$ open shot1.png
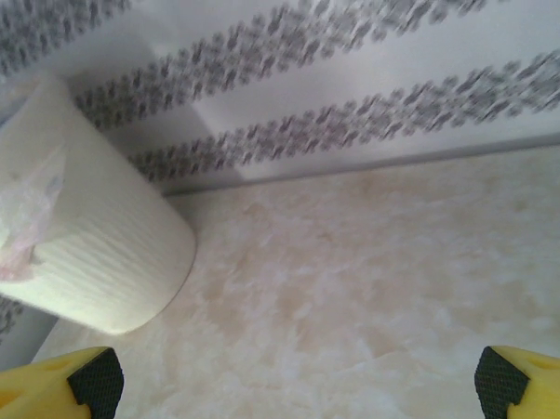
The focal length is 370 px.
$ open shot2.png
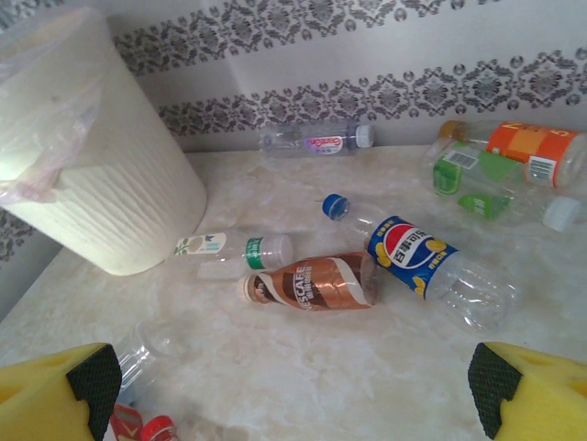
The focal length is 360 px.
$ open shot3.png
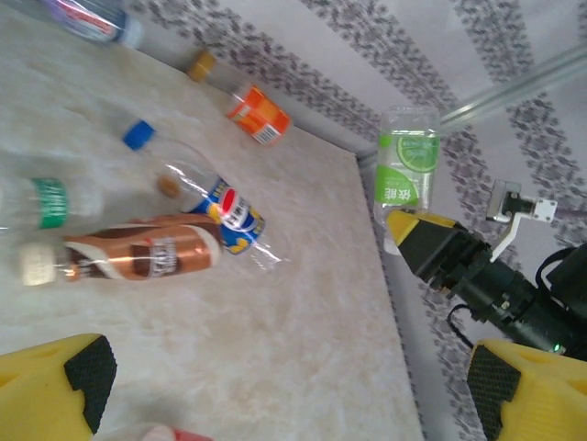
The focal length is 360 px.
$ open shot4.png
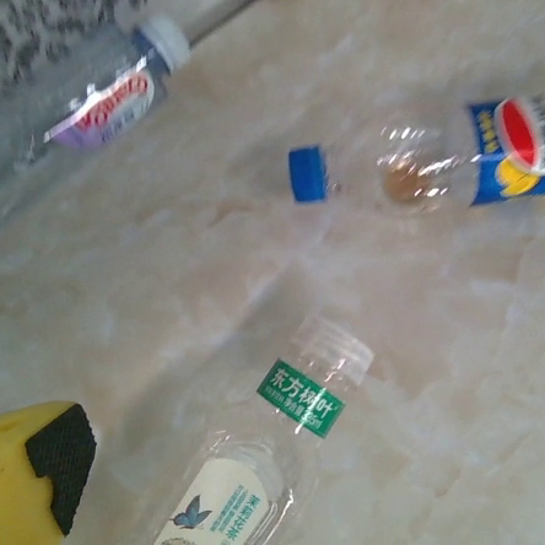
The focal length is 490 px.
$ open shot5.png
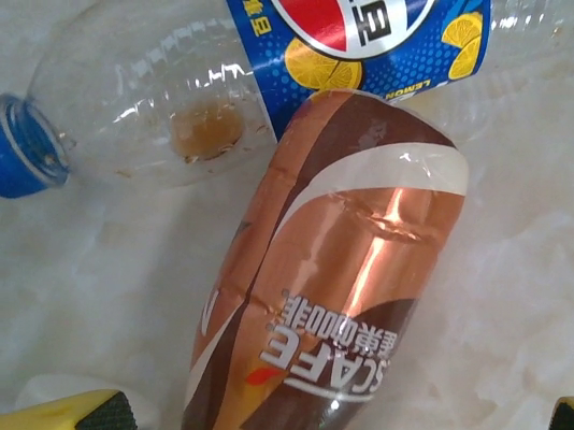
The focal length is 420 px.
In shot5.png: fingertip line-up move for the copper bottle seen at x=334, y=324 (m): 0.001 to the left, 0.012 up
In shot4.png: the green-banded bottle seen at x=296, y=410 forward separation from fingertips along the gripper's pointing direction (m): 0.093
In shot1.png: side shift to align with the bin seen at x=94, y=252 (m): 0.236 to the left
